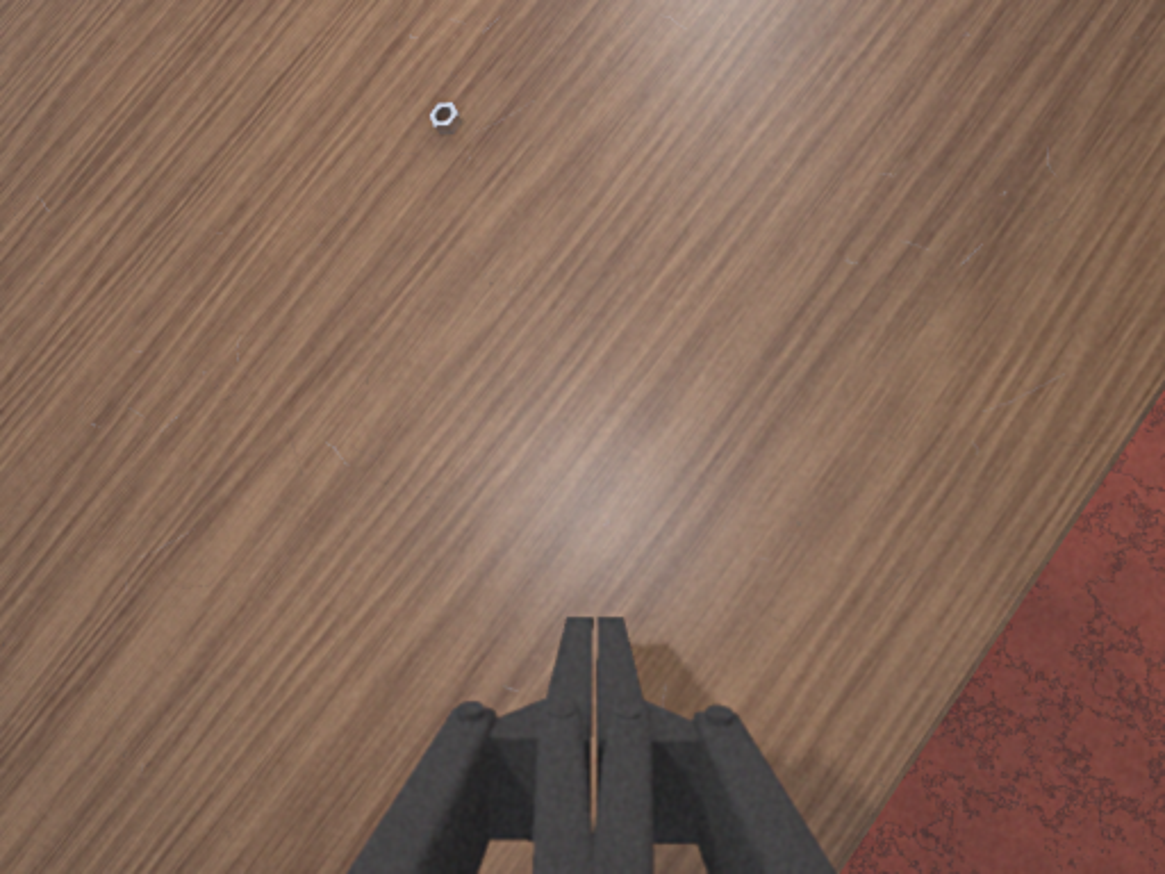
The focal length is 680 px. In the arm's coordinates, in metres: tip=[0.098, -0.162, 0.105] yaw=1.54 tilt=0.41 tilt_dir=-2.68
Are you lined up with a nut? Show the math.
Nut: pixel (442, 114)
Where the gripper would land: (616, 647)
Error right in the picture ≈ -0.065 m
Error up in the picture ≈ 0.187 m
Picture right, in the arm's axes = (cos(yaw), sin(yaw)) = (cos(1.54), sin(1.54)) = (0.031, 1.000)
Picture up, in the arm's axes = (-sin(yaw), cos(yaw)) = (-1.000, 0.031)
Move = error right * picture right + error up * picture up = -0.065 * (0.031, 1.000) + 0.187 * (-1.000, 0.031) = (-0.189, -0.059) m
Goal = tip + move = (0.098, -0.162) + (-0.189, -0.059) = (-0.091, -0.221) m
Distance to move = sqrt((-0.189)^2 + (-0.059)^2) = 0.198 m
Lined up (within 0.02 m)? 0.198 >= 0.02, so no
